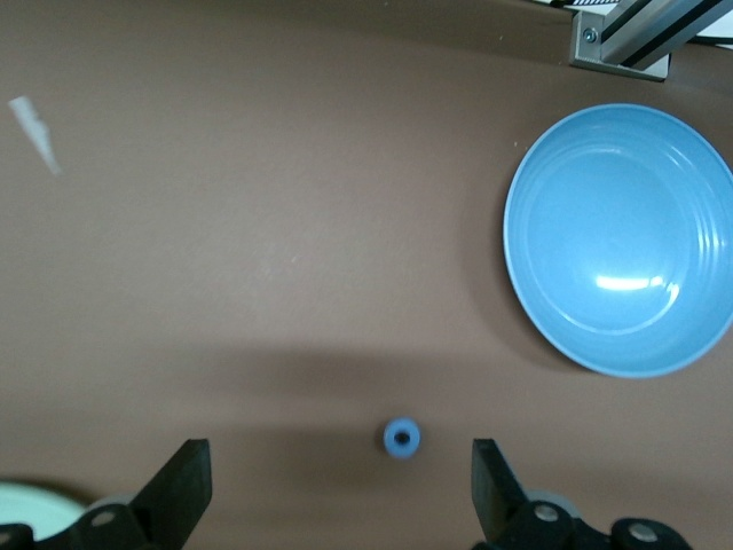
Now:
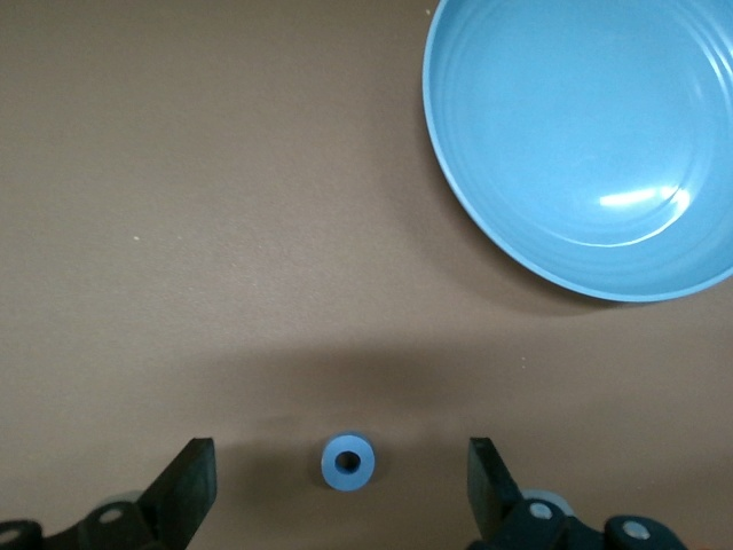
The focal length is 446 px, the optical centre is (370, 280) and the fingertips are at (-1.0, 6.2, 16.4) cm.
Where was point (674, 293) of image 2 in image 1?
[635, 373]
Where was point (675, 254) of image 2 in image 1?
[642, 347]
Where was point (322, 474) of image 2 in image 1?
[383, 443]
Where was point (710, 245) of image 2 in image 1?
[666, 346]
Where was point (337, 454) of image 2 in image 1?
[396, 431]
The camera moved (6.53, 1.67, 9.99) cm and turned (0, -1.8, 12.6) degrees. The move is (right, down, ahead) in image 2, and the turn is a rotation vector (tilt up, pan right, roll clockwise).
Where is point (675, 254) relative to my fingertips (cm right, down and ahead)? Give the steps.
Same point in image 1: (642, 347)
Lens distortion: small
With the camera's turn undone = (642, 347) rotated by (0, 1.8, -12.6) degrees = (670, 285)
Disparity in y = 285 - 254 = 31 px
Pixels from centre = 285 - 280 = 5 px
Depth = (focal length * move down - pixels from centre * move ahead) / disparity = (446 * 1.67 - 5 * 9.99) / 31 = (744.82 - 49.95) / 31 = 694.87 / 31 = 22.4 cm
Right of the camera ~ 15.5 cm
Down from the camera ~ -1.3 cm
Offset = (right, down, depth) - fingertips = (15.5, -1.3, 22.4) - (-1.0, 6.2, 16.4) = (16.5, -7.5, 6.0) cm
Is that point where the fingertips would close? no
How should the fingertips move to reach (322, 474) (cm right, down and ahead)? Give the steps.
Same point in image 1: (383, 443)
Lens distortion: small
With the camera's turn undone = (383, 443) rotated by (0, 1.8, -12.6) degrees = (432, 435)
Disparity in x = 432 - 322 = 110 px
Pixels from centre = 432 - 370 = 62 px
Depth = (focal length * move right - pixels from centre * move ahead) / disparity = (446 * 6.53 - 62 * 9.99) / 110 = (2912.38 - 619.38) / 110 = 2293 / 110 = 20.8 cm
Right of the camera ~ -2.2 cm
Down from the camera ~ 9.2 cm
Offset = (right, down, depth) - fingertips = (-2.2, 9.2, 20.8) - (-1.0, 6.2, 16.4) = (-1.2, 3.0, 4.4) cm
Is that point where the fingertips would close? no
